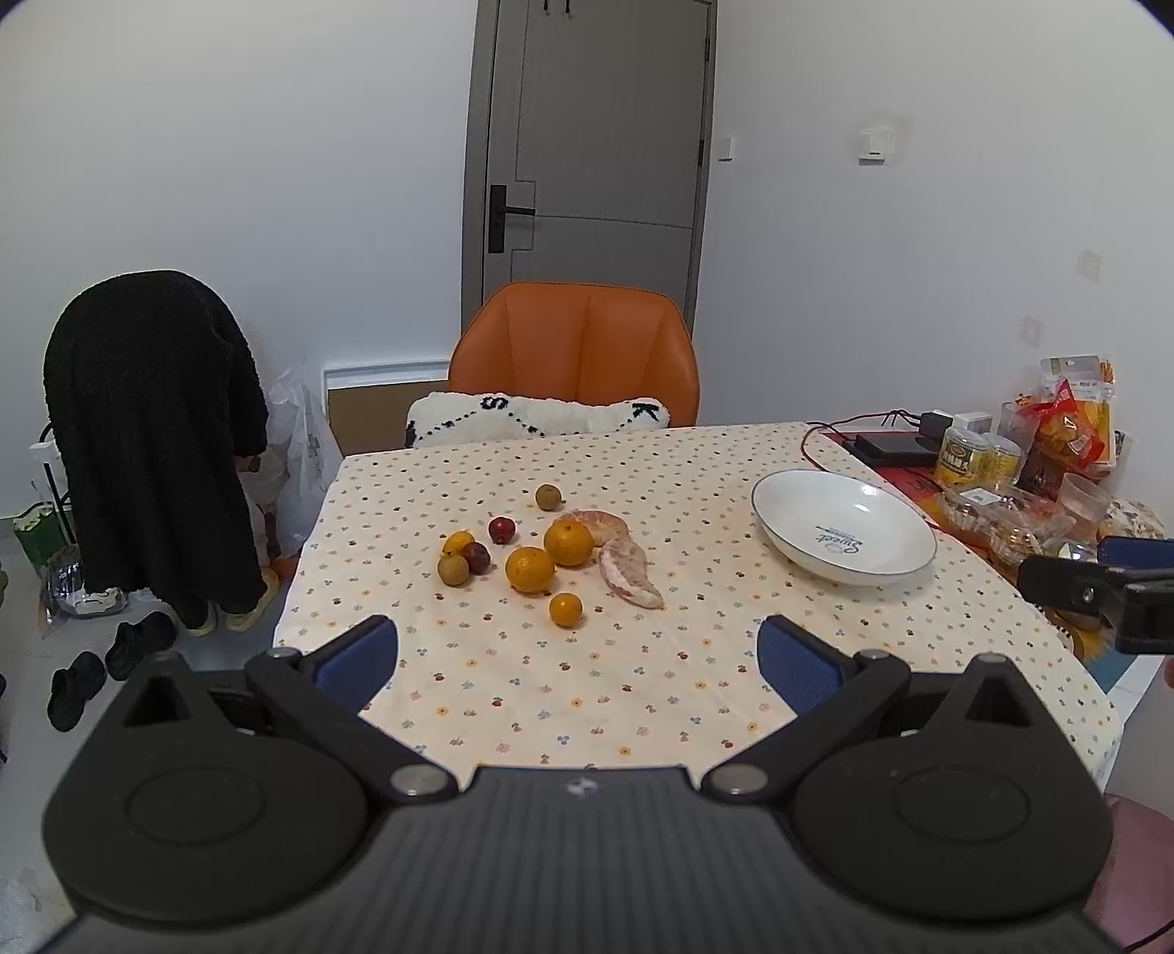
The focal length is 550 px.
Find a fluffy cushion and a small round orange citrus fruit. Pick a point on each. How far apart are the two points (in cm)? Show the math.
Fluffy cushion: pixel (438, 419), depth ≈ 94.7 cm
Small round orange citrus fruit: pixel (564, 604), depth ≈ 40.6 cm
Difference across the image ≈ 32.0 cm
Depth difference = 94.7 - 40.6 = 54.1 cm
Straight-line distance = √(difference across the image² + depth difference²) = √(32.0² + 54.1²) = 62.9 cm
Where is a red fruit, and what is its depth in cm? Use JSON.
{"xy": [503, 528], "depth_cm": 49.8}
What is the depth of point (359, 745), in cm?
6.5
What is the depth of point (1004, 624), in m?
0.41
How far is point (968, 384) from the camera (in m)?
0.94
